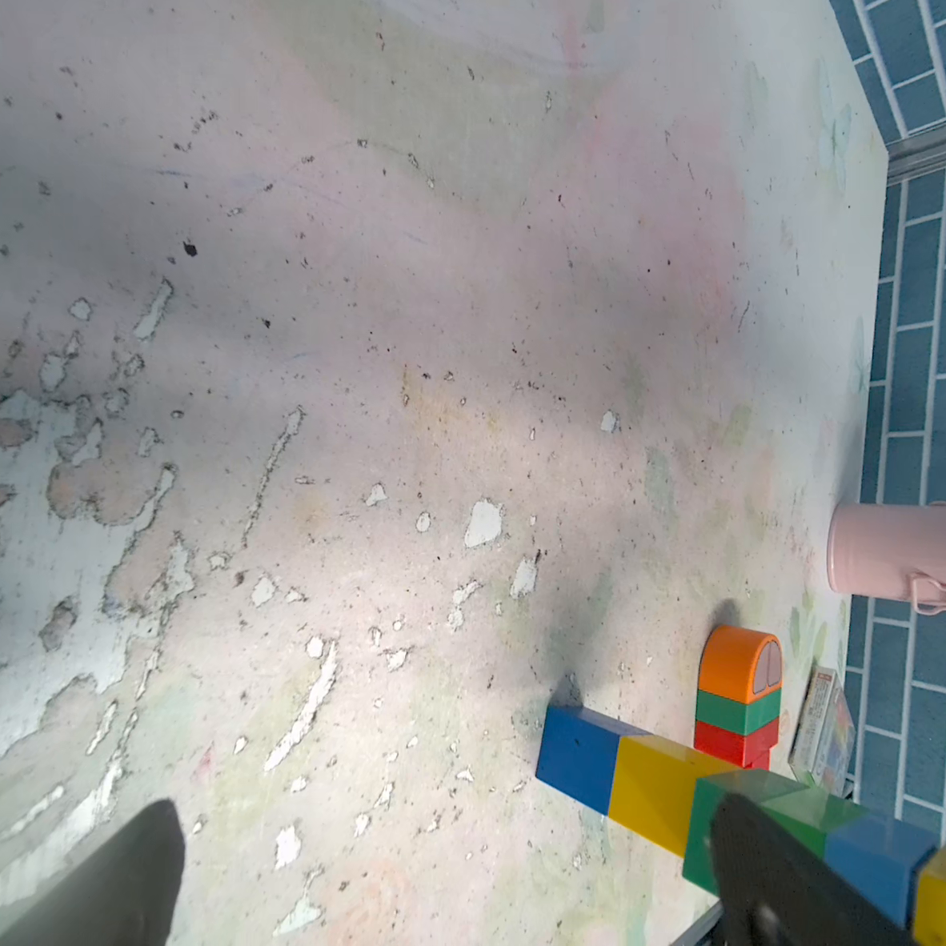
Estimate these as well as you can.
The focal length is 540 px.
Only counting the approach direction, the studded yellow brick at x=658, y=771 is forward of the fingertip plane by 8.4 cm.
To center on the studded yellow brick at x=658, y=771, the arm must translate right.
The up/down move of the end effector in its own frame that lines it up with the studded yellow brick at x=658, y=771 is 9.9 cm down.
